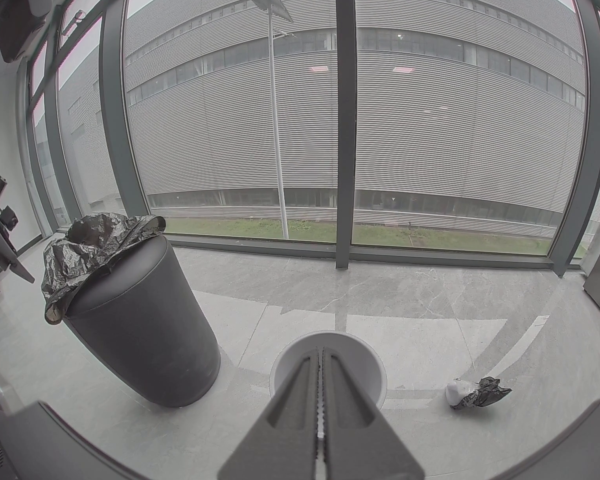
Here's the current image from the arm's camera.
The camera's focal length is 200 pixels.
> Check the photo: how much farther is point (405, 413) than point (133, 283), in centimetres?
6.2 centimetres.
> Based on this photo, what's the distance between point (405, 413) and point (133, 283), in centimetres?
71.0 centimetres.
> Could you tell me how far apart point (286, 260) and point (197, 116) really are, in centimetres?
88.6 centimetres.
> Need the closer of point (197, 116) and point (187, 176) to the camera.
Point (197, 116).
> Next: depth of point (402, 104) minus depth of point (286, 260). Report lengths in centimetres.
-39.2 centimetres.
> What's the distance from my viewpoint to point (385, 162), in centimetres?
80.6 centimetres.
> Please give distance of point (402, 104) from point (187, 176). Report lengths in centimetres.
115.6 centimetres.
